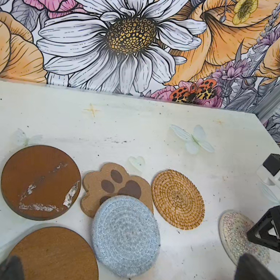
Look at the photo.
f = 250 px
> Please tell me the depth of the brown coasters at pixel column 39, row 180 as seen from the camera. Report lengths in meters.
Maybe 0.350m.
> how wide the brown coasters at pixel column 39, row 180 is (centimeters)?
10.7cm
